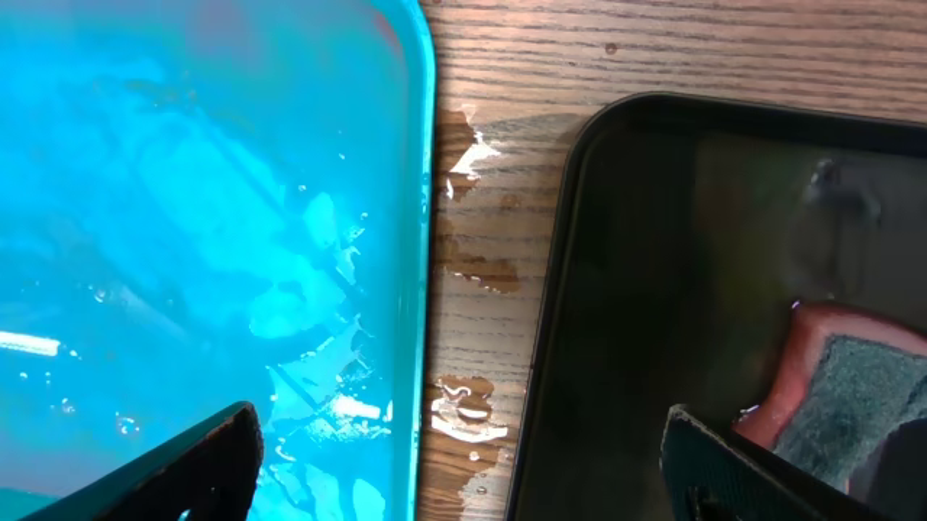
**Question:** Which way, and how far, should the hand shift sideways to be centered on the black tray seen at (652, 291)?
**Answer:** 7.7 centimeters right

**Question:** Could you work out how far sideways the hand must move to line up with the trays seen at (362, 398)?
**Answer:** 4.6 centimeters left

**Question:** how far the sponge seen at (848, 391) from gripper fingers
**Answer:** 15.2 centimeters

**Question:** Along the approach direction, how far is the trays seen at (362, 398) past the fingertips?
**Answer:** 10.4 centimeters

**Question:** The black tray seen at (652, 291): how far in front of the fingers, along the direction the hand points?
**Answer:** 9.4 centimeters

